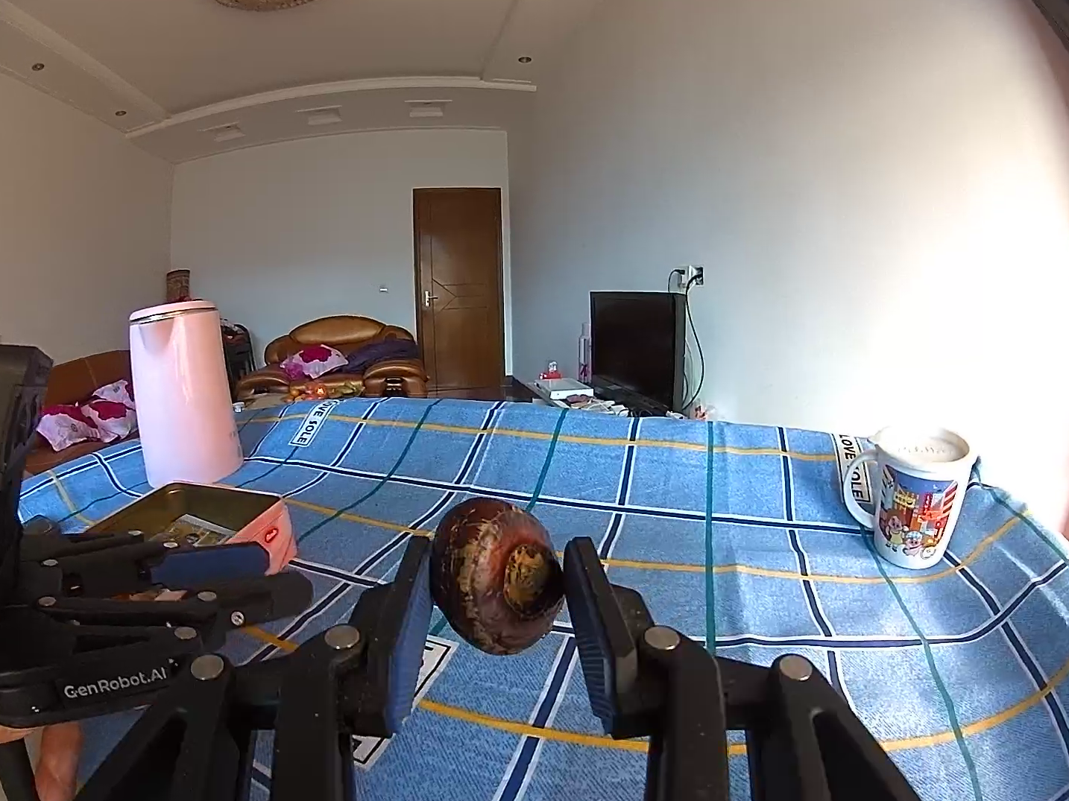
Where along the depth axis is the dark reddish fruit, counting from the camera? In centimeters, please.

About 10.5 cm.

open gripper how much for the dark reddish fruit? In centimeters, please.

About 3.3 cm.

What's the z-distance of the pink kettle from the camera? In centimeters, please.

About 42.1 cm.

